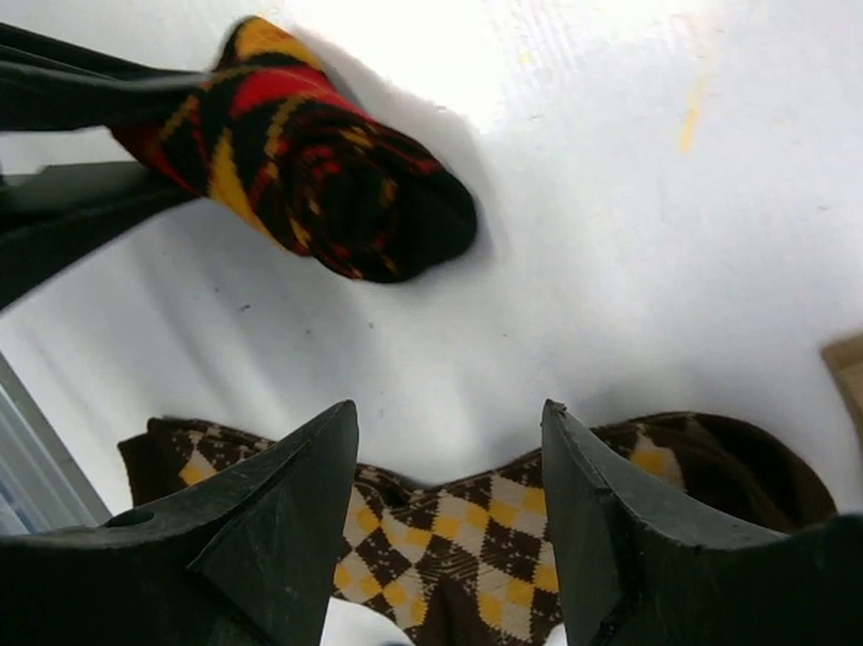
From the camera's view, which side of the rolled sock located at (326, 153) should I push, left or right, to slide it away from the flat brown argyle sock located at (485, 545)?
right
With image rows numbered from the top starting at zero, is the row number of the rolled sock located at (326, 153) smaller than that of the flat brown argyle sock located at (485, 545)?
yes
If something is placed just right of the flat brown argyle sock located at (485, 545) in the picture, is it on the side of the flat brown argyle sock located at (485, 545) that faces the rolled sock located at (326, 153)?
no
